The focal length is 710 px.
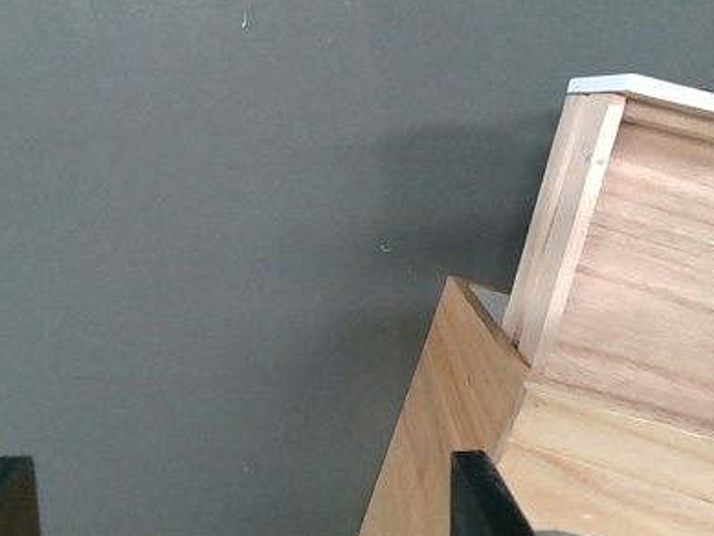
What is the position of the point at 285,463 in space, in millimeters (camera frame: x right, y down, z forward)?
(-64, 170, 628)

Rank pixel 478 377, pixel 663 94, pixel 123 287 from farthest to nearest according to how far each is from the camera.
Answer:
pixel 123 287, pixel 478 377, pixel 663 94

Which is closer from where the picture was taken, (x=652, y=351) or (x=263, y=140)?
(x=652, y=351)

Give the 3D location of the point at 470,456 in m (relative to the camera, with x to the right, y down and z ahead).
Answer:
(0.023, 0.038, 0.149)

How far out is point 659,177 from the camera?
1.473ft

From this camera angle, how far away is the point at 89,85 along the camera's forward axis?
20.62 inches

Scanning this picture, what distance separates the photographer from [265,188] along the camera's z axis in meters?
0.557

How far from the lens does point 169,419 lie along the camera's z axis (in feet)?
1.998

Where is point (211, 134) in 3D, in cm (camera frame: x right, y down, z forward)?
(-11.3, -10.4, 54.2)

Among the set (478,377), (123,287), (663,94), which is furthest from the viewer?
(123,287)

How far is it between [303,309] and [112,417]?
0.633ft

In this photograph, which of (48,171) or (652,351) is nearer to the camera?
(652,351)

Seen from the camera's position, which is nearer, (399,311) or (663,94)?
(663,94)

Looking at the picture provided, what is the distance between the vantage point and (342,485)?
0.637 meters

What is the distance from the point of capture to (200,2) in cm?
51.3

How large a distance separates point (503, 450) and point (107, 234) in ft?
1.141

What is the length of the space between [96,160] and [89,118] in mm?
33

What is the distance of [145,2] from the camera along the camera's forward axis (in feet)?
1.673

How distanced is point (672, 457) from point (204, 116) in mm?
384

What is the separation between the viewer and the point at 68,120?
530 mm

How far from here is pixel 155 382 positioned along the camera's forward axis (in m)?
0.598

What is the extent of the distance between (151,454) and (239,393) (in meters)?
0.098

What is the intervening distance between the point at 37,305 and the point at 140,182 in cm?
13.9
